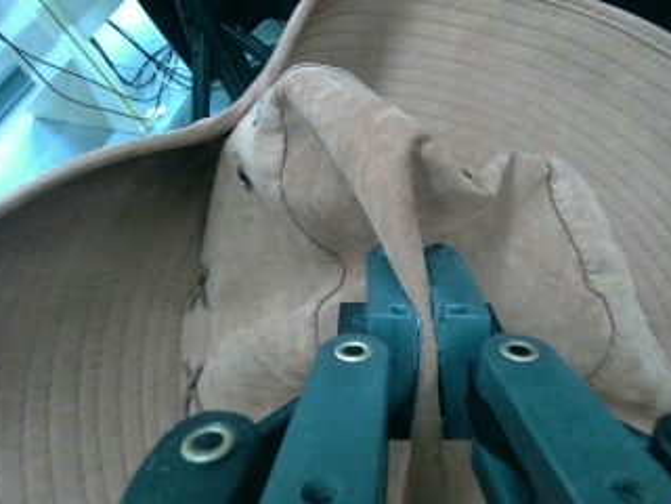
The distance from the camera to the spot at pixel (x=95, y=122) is 159 centimetres.
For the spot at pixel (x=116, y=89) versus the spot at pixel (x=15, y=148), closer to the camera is the spot at pixel (x=116, y=89).
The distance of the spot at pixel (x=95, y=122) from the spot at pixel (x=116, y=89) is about 23 centimetres.
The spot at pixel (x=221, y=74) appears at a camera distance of 132 centimetres.
